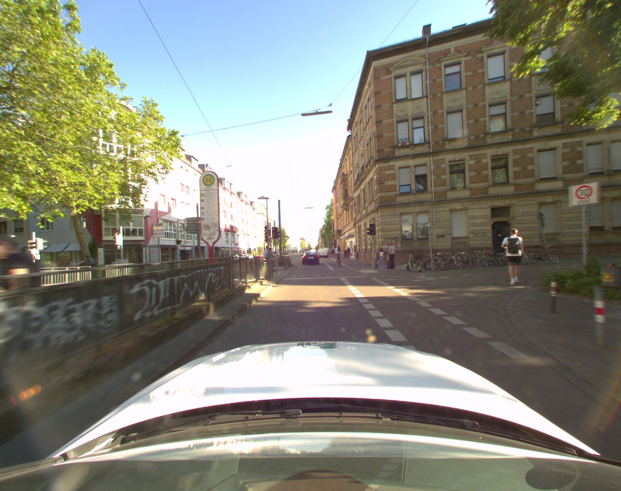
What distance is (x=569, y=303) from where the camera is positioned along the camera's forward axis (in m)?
5.67

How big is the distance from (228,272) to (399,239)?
15.7m

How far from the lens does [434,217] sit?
18556 millimetres

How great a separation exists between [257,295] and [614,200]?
23507mm

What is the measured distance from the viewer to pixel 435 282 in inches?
385

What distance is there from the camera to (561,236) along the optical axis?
16.4 m

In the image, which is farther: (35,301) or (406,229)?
(406,229)

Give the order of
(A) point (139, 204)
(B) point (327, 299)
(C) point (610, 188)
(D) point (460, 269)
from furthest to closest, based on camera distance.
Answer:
(A) point (139, 204), (C) point (610, 188), (D) point (460, 269), (B) point (327, 299)

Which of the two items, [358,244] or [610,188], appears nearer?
[610,188]

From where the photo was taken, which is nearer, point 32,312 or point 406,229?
point 32,312

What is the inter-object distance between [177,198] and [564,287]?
3967 centimetres

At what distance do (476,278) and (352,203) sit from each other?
79.4 ft

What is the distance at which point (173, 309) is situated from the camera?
422 cm

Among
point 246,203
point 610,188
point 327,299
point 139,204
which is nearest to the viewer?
point 327,299

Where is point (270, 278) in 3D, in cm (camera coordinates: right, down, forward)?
(-201, 165, 1238)

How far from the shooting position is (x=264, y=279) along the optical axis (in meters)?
11.5

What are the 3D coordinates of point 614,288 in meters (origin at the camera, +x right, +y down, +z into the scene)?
(7.16, 1.01, 5.65)

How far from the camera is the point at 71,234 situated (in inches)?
1040

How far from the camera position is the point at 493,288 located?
26.1 feet

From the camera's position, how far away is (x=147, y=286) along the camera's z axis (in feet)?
12.0

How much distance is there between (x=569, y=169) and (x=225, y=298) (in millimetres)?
22854

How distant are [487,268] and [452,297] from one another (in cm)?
890

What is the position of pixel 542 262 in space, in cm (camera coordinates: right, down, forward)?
(1414, 102, 1469)
